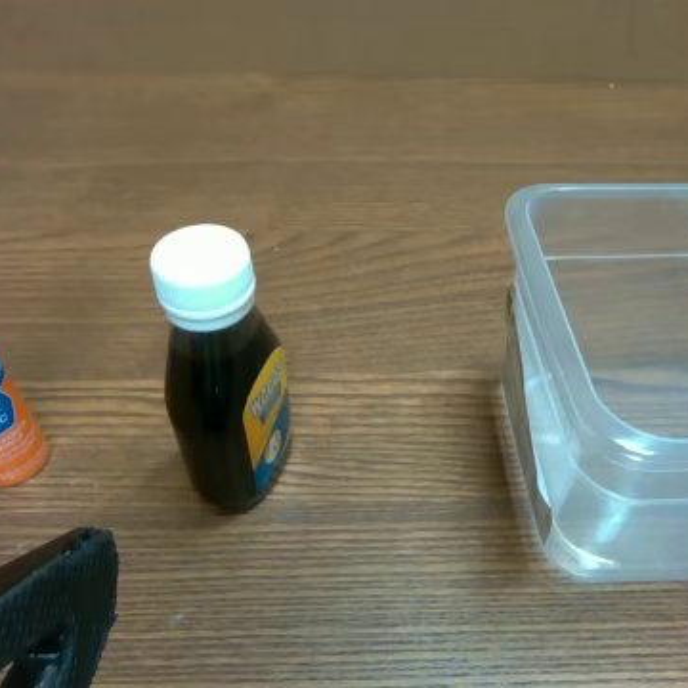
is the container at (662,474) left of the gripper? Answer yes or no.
No

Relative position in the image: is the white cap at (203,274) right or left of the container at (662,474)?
Left

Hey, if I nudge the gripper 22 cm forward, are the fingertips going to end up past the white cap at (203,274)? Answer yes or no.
Yes

